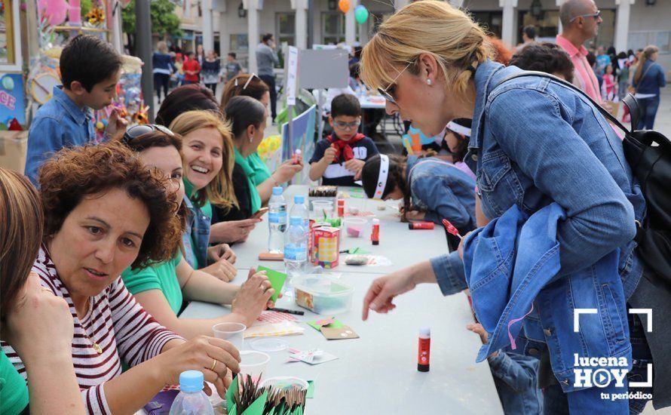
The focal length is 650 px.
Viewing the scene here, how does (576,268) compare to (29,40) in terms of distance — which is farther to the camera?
(29,40)

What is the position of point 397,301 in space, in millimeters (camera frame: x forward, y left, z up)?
(2734, -261, -394)

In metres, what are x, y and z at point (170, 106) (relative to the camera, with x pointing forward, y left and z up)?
(4.04, 1.03, 0.63)

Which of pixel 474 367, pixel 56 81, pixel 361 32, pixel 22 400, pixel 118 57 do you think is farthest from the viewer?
pixel 361 32

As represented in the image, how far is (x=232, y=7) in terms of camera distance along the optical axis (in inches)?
1375

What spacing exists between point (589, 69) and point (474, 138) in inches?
154

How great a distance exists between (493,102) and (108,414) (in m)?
1.18

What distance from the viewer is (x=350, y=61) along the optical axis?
17.6 metres

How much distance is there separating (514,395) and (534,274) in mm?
1293

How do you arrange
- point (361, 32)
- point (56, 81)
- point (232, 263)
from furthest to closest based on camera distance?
point (361, 32) > point (56, 81) > point (232, 263)

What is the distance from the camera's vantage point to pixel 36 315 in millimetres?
1246

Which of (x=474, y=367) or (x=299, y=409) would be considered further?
(x=474, y=367)

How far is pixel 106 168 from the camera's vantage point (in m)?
1.75

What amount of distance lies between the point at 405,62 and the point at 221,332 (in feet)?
3.24

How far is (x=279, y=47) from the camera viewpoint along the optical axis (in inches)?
1400

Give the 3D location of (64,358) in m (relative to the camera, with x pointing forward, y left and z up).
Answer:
(1.28, 0.53, -0.29)

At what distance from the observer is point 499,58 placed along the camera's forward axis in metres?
3.15

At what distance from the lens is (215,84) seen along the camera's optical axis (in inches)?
902

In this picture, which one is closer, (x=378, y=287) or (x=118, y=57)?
(x=378, y=287)

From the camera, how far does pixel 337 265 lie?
3.27 meters

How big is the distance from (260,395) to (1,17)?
20.0 feet

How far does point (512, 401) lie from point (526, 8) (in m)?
31.8

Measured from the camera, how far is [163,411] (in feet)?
5.56
